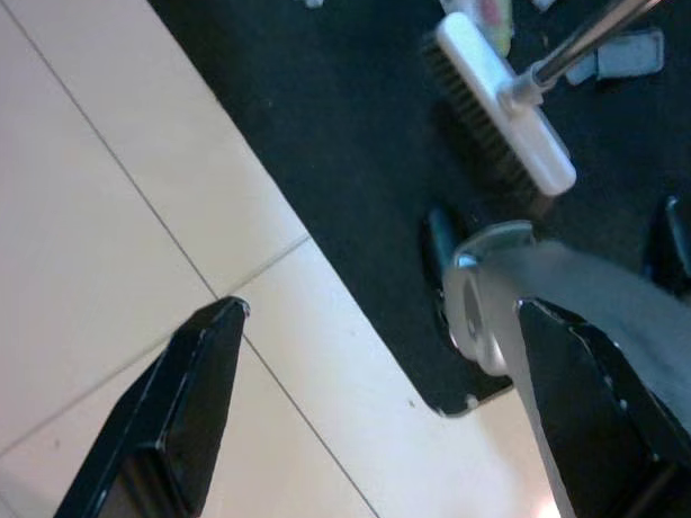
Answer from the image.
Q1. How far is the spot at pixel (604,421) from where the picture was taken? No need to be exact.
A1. 73mm

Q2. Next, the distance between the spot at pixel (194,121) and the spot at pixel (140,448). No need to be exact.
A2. 643mm

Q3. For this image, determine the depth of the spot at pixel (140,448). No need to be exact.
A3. 63mm

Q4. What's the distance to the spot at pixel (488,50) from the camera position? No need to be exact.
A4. 495mm

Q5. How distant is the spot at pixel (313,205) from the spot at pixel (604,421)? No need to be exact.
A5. 598mm

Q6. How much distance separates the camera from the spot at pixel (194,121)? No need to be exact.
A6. 637mm

